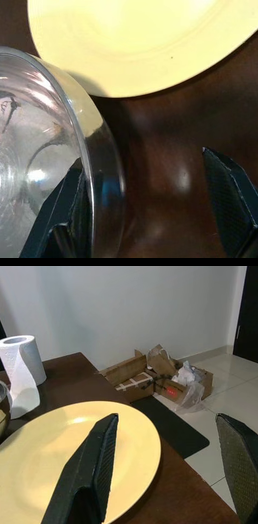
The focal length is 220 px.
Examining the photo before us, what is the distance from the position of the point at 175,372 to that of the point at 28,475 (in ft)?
4.288

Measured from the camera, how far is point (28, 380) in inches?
15.59

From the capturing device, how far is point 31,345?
449 mm

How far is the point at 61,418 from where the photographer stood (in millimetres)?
325

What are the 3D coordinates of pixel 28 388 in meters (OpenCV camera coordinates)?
(-0.175, -0.012, 0.395)

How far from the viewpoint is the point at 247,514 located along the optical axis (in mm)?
71

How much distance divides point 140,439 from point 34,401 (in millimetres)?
208

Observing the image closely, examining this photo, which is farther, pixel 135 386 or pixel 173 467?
pixel 135 386

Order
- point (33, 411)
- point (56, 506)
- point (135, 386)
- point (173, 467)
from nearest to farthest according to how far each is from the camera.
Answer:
point (56, 506) → point (173, 467) → point (33, 411) → point (135, 386)

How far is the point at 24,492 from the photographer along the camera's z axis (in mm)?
228

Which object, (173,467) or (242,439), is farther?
(173,467)

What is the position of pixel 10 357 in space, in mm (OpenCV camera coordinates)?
(-231, -74, 439)

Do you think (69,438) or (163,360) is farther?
(163,360)

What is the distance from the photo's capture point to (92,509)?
0.228 ft

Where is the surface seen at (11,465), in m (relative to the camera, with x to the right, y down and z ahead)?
(-0.135, 0.082, 0.262)

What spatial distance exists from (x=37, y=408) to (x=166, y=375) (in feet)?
3.836

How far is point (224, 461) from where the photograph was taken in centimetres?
9.7

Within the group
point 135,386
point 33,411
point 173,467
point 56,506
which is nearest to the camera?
point 56,506

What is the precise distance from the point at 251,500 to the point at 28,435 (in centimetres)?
29.2

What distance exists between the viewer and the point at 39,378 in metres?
0.472

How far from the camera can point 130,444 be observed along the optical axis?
0.878 feet

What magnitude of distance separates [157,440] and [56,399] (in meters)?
0.227

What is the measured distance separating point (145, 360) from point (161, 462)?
137.0cm
